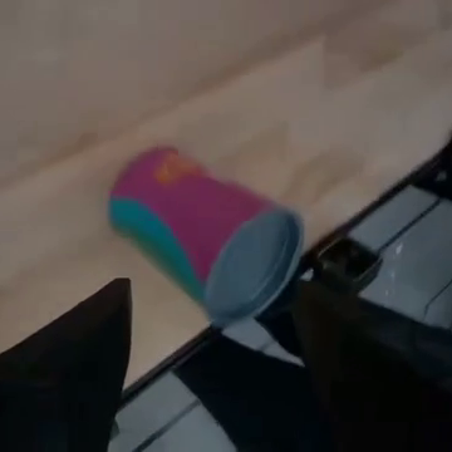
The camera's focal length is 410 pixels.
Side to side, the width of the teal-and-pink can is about 5.4 cm.
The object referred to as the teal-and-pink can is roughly 10.4 cm long.
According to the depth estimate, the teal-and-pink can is 17.2 cm from the camera.
